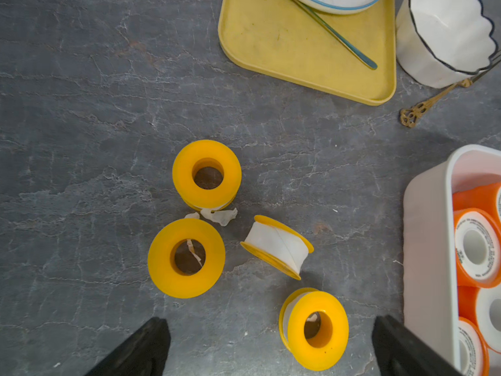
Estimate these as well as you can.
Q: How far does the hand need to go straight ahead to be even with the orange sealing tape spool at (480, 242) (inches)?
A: 4.5 in
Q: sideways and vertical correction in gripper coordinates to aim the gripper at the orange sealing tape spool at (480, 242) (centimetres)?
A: right: 20.9 cm, then down: 4.6 cm
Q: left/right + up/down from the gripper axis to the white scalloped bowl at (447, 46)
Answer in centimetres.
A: right: 25.6 cm, then up: 13.0 cm
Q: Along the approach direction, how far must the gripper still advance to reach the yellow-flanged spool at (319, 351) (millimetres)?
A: 51 mm
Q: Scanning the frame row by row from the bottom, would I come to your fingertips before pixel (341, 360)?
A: no
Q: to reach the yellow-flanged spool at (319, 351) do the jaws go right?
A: yes
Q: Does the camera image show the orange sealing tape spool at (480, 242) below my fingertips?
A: no
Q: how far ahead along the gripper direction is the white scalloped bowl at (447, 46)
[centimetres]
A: 31.7 cm
